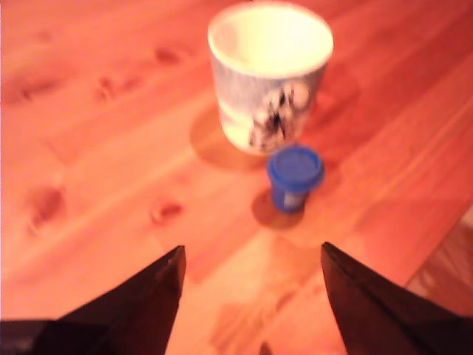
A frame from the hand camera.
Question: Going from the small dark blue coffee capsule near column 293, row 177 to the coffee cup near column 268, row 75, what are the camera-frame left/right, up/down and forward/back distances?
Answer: 16 mm left; 61 mm up; 3 mm back

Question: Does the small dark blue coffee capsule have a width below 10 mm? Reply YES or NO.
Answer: NO

